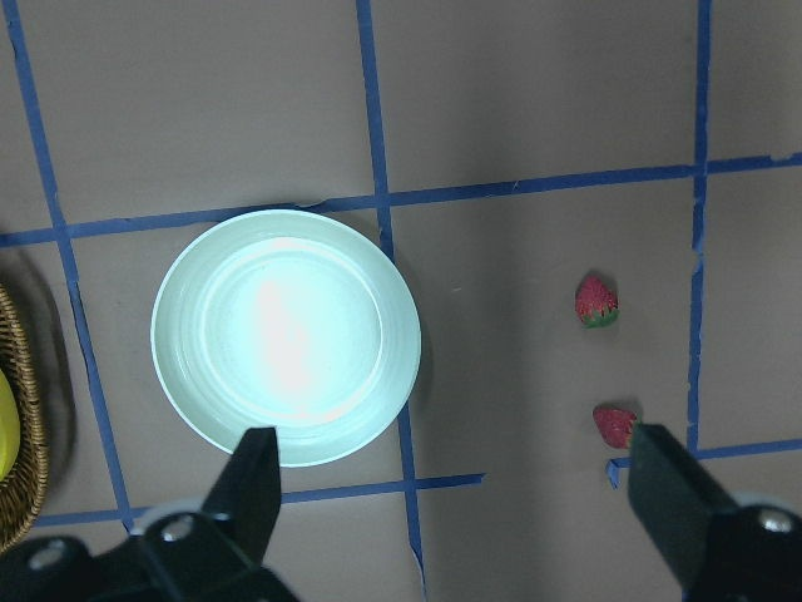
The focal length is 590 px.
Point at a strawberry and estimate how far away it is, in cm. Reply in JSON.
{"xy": [597, 301], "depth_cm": 43.8}
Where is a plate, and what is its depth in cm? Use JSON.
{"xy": [285, 326], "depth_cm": 45.1}
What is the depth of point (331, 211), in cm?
43.7
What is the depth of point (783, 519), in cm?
9.9
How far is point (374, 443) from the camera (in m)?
0.483
